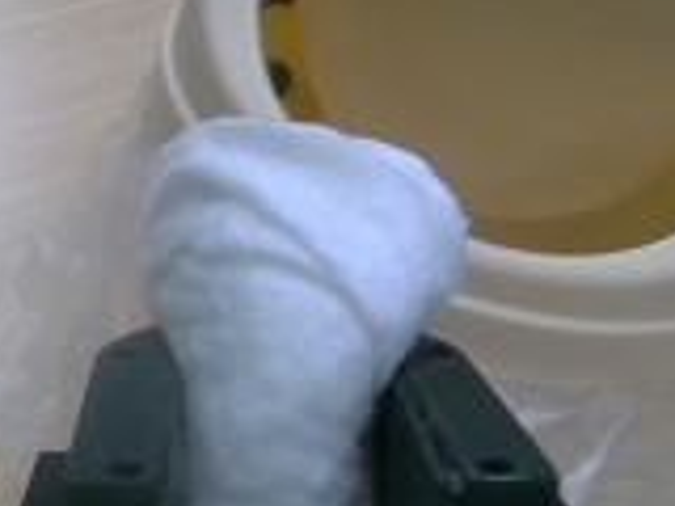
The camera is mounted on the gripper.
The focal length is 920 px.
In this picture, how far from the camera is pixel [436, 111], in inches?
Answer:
About 7.5 inches.
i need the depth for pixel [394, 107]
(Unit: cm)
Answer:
About 19.5 centimeters.
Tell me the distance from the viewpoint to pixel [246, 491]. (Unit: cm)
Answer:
About 9.0 centimeters.
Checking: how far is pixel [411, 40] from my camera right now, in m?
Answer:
About 0.182 meters.
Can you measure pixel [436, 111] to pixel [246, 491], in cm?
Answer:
About 11.7 centimeters.
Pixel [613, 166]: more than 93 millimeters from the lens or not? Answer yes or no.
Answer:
Yes.
